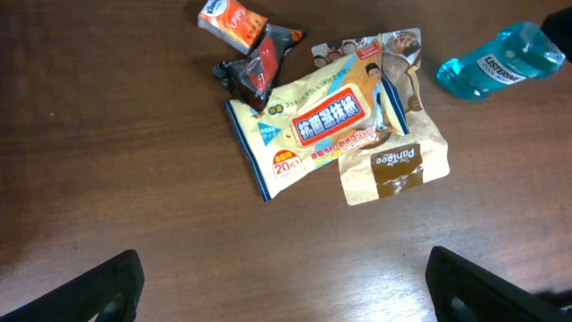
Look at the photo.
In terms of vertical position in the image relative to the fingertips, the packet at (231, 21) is further up.
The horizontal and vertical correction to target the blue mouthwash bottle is 27.7cm to the right and 3.9cm up.
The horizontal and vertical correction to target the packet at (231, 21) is 6.9cm to the left and 7.0cm up.
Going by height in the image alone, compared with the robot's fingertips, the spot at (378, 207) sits higher.
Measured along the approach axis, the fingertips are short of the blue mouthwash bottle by 28.2cm.
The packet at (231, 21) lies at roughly 35.8cm from the camera.
